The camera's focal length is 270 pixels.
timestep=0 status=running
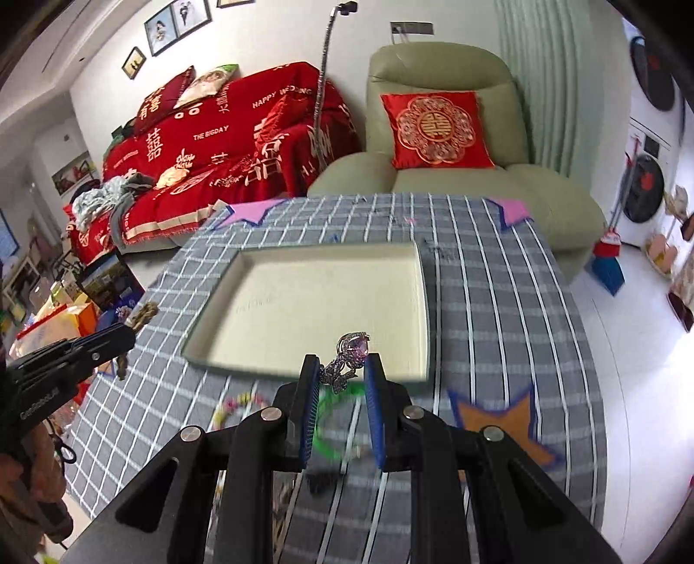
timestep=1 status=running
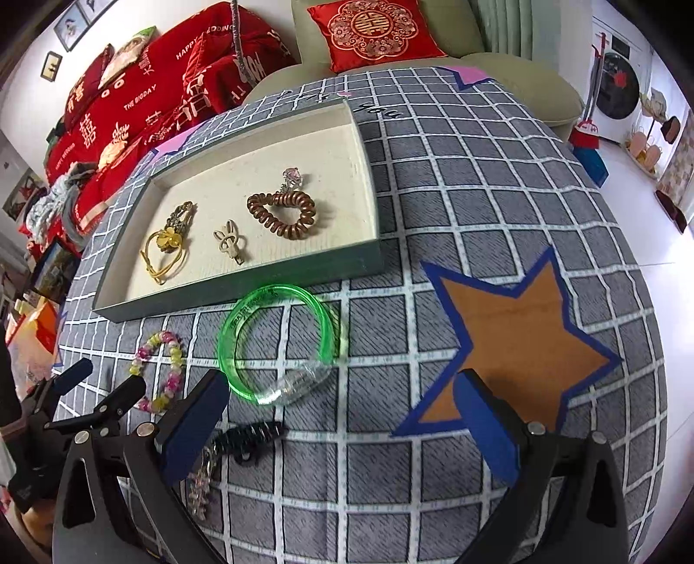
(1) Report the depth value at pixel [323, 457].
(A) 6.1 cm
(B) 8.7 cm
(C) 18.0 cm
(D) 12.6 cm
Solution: D
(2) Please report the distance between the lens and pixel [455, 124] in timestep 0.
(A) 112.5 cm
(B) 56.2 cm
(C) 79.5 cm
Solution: C
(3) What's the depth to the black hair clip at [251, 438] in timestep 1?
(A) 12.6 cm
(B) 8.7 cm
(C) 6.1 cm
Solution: A
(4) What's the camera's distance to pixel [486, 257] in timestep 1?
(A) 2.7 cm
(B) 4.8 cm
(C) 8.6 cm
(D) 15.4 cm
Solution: D
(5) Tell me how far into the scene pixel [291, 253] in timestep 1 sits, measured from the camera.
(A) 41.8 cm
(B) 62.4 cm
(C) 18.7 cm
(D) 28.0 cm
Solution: C
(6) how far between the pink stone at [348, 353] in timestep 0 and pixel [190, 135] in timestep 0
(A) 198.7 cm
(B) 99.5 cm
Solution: A
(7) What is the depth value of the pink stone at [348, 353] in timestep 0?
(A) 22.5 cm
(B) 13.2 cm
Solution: B
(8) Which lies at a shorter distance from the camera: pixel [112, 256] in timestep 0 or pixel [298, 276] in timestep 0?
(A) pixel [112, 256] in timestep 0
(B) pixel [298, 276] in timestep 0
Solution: B
